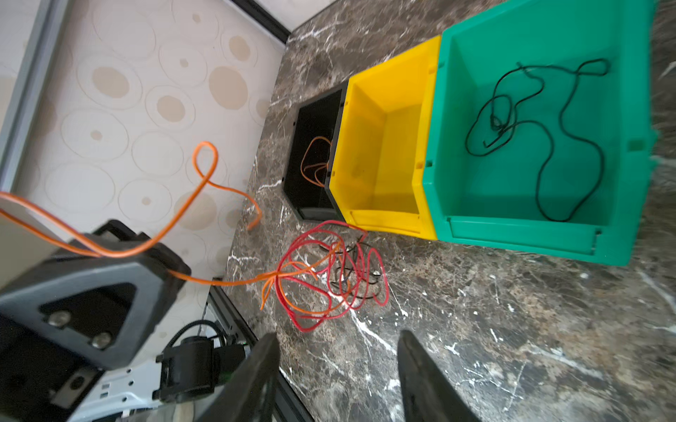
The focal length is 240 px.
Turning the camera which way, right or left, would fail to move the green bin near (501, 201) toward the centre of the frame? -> Left
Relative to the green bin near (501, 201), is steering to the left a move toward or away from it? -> Away from
